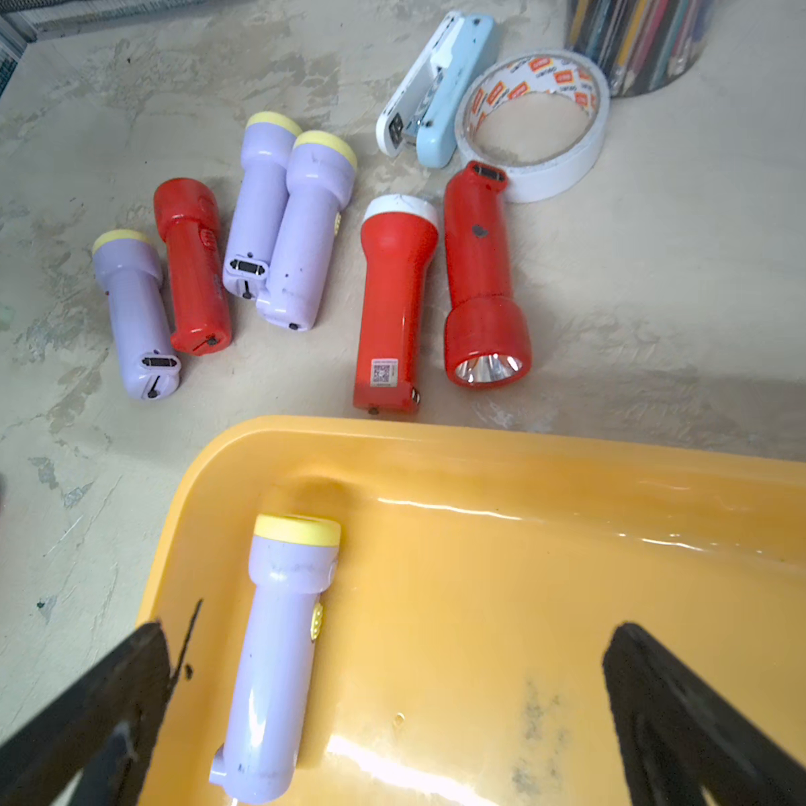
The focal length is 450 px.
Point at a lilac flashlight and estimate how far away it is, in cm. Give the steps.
Position in the image: (296, 544)
Opposite edges: (241, 653), (312, 666)
Apparent span = √((312 − 241)² + (666 − 653)²) = 72 px
Real span ≈ 3.5 cm
Distance = focal length × real span ÷ apparent span = 450 × 3.5 ÷ 72 = 21.9 cm
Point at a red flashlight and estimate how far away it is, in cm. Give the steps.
Position in the image: (184, 199)
Opposite edges: (182, 178), (204, 354)
Apparent span = √((204 − 182)² + (354 − 178)²) = 177 px
Real span ≈ 12.6 cm
Distance = focal length × real span ÷ apparent span = 450 × 12.6 ÷ 177 = 32.0 cm
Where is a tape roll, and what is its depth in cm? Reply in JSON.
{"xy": [542, 71], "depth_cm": 29.7}
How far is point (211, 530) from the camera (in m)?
0.24
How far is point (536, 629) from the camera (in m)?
0.22
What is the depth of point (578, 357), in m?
0.25
